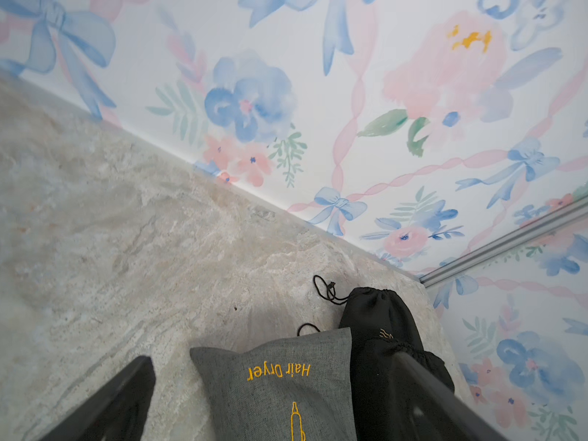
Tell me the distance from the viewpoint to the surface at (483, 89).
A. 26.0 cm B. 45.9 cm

B. 45.9 cm

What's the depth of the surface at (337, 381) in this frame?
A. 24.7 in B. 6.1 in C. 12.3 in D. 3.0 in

C. 12.3 in

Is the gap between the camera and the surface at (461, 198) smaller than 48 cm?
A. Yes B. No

B. No

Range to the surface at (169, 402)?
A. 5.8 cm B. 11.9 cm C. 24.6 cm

C. 24.6 cm

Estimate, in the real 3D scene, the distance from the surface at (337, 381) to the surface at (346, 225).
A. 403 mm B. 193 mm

A. 403 mm

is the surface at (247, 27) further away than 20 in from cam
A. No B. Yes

A. No

